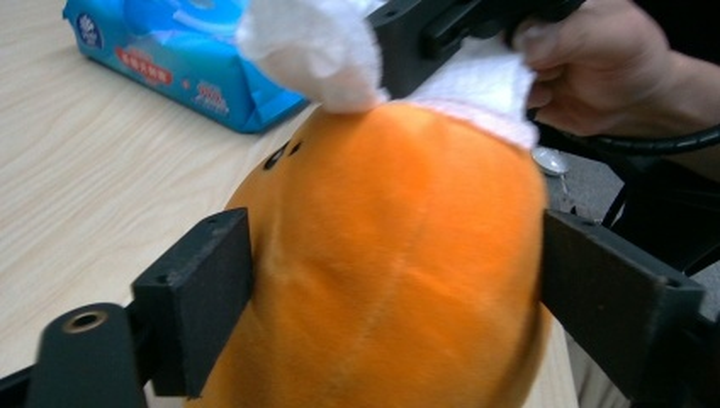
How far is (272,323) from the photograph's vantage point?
0.082 meters

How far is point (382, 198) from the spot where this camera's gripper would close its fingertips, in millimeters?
24

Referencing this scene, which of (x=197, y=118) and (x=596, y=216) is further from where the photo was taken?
(x=596, y=216)

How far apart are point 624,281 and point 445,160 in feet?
0.152

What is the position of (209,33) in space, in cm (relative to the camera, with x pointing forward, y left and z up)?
(27.7, 11.4, 12.9)

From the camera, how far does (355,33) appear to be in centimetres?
7.5

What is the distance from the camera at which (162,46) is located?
0.271 m

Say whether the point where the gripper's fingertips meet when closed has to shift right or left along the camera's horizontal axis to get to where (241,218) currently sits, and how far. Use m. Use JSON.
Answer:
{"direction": "left", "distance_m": 0.037}

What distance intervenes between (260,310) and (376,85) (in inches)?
2.37

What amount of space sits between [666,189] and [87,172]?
0.424 m

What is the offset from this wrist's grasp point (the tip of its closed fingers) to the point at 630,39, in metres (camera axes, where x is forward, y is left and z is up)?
(0.034, -0.099, 0.074)

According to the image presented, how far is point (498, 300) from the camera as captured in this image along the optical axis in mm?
93

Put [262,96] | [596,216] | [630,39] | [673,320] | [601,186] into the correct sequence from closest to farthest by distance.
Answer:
[673,320] < [630,39] < [262,96] < [596,216] < [601,186]

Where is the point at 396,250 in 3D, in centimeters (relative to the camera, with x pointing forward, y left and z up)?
(8.9, -0.9, -1.1)

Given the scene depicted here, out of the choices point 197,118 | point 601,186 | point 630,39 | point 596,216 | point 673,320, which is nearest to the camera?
point 673,320

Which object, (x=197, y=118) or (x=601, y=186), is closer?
(x=197, y=118)

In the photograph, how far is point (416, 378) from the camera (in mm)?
87

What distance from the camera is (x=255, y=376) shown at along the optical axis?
0.273 ft

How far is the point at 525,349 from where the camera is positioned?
8.5 centimetres

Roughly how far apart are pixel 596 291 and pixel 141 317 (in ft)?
0.283

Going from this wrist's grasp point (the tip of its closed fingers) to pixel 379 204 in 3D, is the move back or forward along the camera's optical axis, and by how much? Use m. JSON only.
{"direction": "back", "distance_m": 0.022}

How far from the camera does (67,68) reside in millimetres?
314

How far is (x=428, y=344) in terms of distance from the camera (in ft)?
0.285

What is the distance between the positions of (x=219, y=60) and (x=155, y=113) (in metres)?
0.079

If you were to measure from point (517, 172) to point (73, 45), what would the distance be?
0.421 metres

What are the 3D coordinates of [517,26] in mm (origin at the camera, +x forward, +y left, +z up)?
(124, -53, 60)

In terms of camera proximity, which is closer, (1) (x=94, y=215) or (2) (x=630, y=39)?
(2) (x=630, y=39)
